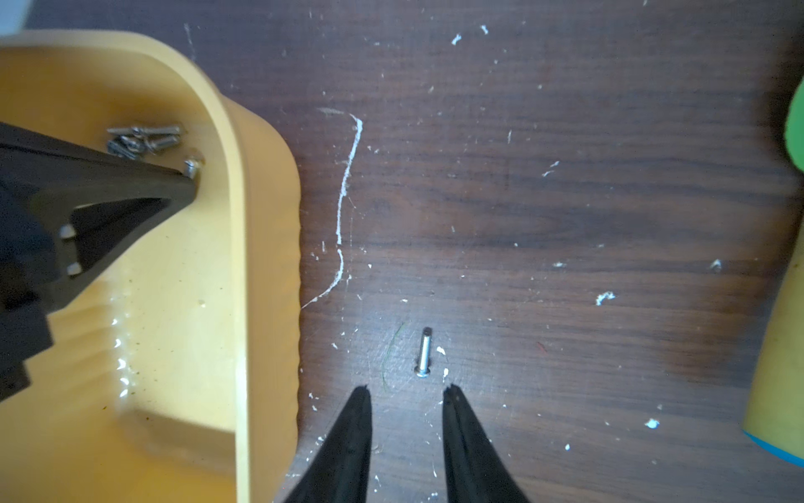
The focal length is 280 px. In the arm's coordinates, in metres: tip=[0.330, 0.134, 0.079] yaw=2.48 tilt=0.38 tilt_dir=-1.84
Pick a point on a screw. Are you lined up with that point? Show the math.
Screw: at (422, 371)
Spot straight below the gripper: (421, 323)
Gap right in the image ≈ 0.001 m
Gap up in the image ≈ -0.027 m
Image right, in the arm's axes = (cos(yaw), sin(yaw)) = (cos(2.48), sin(2.48)) = (-0.789, 0.614)
Image up, in the arm's axes = (-sin(yaw), cos(yaw)) = (-0.614, -0.789)
Move = gap right * image right + gap up * image up = 0.001 * (-0.789, 0.614) + (-0.027) * (-0.614, -0.789) = (0.016, 0.022) m
Target = tip + move = (0.330, 0.134) + (0.016, 0.022) = (0.346, 0.156) m
Distance to move = sqrt(0.016^2 + 0.022^2) = 0.027 m
Lined up (within 0.02 m)? 0.027 >= 0.02, so no
